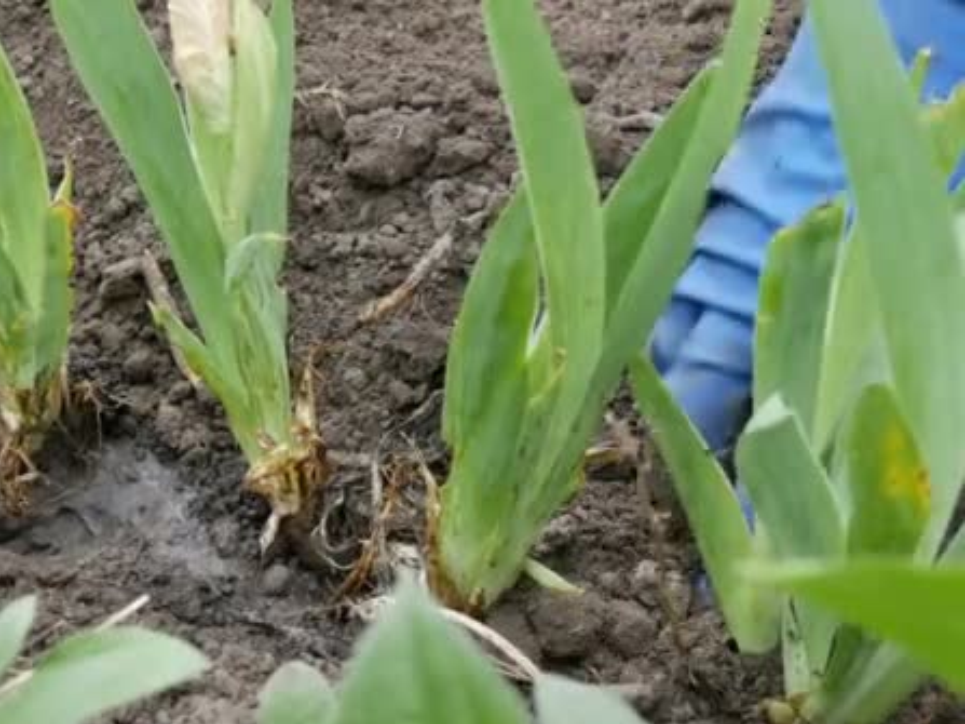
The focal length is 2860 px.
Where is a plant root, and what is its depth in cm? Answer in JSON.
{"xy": [296, 483], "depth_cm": 112.2}
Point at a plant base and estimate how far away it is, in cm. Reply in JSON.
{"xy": [22, 439], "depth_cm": 118.0}
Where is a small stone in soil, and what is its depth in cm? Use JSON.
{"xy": [389, 148], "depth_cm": 130.6}
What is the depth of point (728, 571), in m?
1.018
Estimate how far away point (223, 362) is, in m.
1.095
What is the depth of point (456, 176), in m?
1.307
